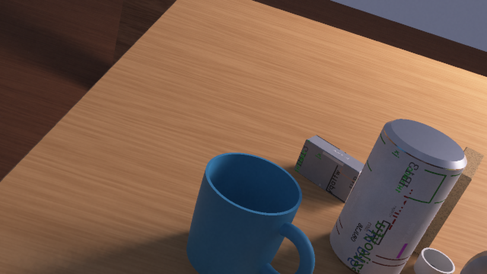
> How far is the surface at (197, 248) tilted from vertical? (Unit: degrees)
4
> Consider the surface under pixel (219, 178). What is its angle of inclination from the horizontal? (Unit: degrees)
89
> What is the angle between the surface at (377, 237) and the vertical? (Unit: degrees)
0
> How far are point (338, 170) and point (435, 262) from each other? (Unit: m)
0.121
